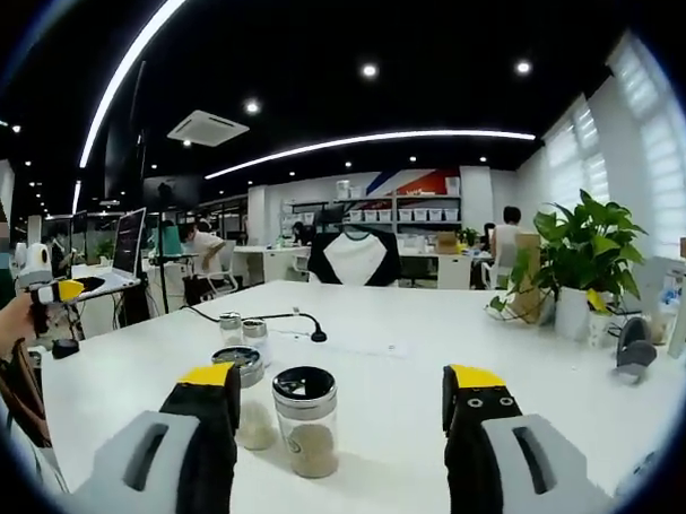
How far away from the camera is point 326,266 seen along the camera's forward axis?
122.0 cm

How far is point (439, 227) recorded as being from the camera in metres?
4.663

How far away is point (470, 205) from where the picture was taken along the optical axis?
442.0cm

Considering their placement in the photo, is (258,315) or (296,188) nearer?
(258,315)

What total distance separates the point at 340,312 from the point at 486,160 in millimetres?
5159

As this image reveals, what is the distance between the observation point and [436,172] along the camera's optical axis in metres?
4.802

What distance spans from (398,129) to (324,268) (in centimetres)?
358.9

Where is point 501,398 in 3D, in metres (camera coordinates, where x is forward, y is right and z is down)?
(0.064, 0.060, 0.053)

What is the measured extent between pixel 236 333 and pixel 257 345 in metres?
0.061

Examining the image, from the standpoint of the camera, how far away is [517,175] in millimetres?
4032

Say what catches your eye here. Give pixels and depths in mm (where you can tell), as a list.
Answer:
- white tabletop (400, 380): 356 mm
- seasoning bottle (304, 420): 155 mm
- black cable (259, 318)
- potted plant (579, 272)

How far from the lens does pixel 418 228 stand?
15.868 ft

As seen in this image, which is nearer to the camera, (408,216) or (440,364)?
(440,364)

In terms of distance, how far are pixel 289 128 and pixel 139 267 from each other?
3.615m

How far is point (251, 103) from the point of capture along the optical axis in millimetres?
2371

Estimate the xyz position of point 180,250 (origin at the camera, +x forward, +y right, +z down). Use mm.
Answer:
(1649, -1348, -61)

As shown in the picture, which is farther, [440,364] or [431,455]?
[440,364]

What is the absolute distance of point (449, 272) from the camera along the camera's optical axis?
2.578m
